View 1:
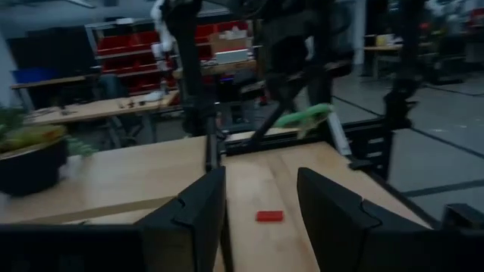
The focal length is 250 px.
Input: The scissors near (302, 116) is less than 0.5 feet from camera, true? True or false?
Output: False.
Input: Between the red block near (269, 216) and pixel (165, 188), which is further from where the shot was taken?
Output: The red block near (269, 216).
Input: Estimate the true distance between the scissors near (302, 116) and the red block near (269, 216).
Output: 0.7 feet.
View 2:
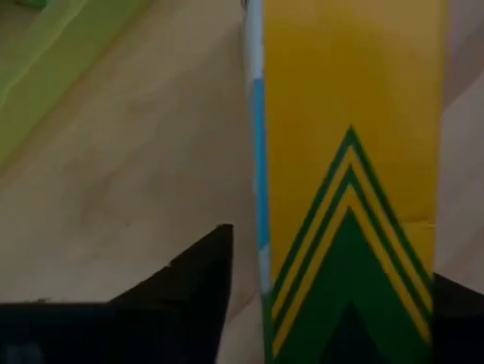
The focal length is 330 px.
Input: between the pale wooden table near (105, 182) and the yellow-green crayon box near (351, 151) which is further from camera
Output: The pale wooden table.
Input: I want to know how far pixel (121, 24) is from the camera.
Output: 0.4 feet.
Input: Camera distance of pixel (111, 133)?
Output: 0.4 feet.
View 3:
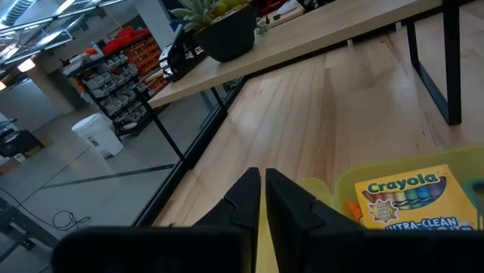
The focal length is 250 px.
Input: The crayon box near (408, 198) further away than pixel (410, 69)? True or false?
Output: False.
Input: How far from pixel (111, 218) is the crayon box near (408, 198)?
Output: 7.5 feet.
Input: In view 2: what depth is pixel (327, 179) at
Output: 0.2 feet.
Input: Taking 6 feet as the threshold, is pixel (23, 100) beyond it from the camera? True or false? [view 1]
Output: True.
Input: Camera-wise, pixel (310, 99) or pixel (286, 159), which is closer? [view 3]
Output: Pixel (286, 159).
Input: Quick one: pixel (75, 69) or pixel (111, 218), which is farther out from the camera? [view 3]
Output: Pixel (75, 69).
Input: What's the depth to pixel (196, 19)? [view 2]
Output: 0.4 feet.
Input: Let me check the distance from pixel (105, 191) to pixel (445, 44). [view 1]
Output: 18.1 feet.
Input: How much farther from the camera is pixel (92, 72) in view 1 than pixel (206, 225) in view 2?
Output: 12.4 feet.
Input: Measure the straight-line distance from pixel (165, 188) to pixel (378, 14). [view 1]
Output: 18.8 feet.
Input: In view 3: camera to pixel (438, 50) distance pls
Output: 1.4 feet.
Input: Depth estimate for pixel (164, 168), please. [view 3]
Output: 7.6 feet.
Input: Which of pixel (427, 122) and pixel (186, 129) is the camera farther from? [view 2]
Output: Pixel (186, 129).
